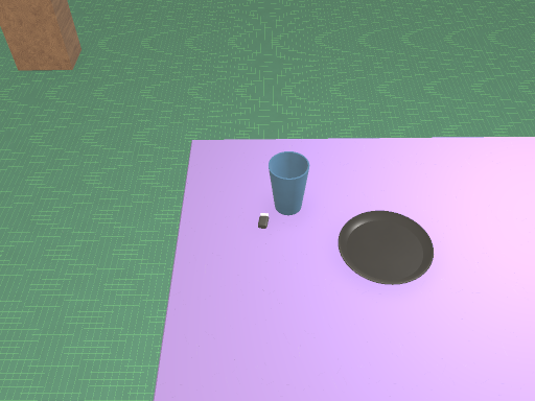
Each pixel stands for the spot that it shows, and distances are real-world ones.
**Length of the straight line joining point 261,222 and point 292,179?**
12 centimeters

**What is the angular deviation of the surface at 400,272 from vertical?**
90 degrees

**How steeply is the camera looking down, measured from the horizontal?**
47 degrees

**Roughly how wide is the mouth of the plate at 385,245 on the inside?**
17 centimeters

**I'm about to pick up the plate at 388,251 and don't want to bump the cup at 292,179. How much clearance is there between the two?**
10 centimeters

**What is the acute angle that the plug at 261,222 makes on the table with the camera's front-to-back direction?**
10 degrees

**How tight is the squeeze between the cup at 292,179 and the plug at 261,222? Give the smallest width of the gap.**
2 centimeters

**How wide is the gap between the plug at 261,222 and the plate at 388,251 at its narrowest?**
14 centimeters

